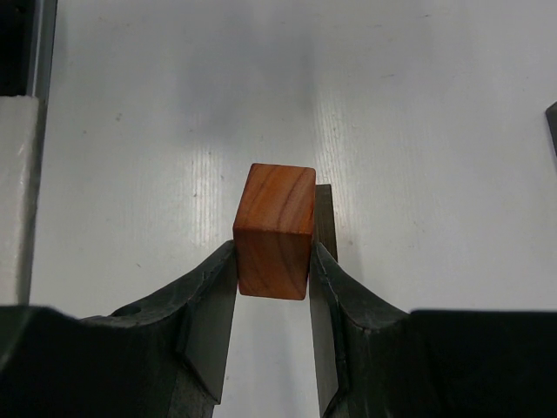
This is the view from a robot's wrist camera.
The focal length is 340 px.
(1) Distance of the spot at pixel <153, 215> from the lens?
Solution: 0.347 meters
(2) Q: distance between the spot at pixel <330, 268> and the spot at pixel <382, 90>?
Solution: 0.307 meters
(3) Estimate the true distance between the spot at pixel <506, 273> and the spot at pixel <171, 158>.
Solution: 0.348 meters
